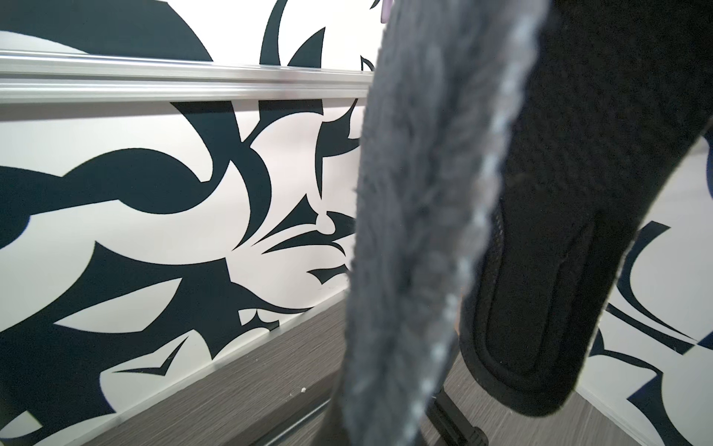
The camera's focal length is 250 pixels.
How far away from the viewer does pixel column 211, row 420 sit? 35.3 cm.
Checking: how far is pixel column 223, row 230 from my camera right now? 35.4 cm.
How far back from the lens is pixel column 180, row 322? 36.6 cm.
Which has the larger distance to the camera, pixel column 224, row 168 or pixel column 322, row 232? Pixel column 322, row 232.
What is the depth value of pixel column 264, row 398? 38.2 cm.
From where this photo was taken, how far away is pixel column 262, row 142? 33.7 cm.
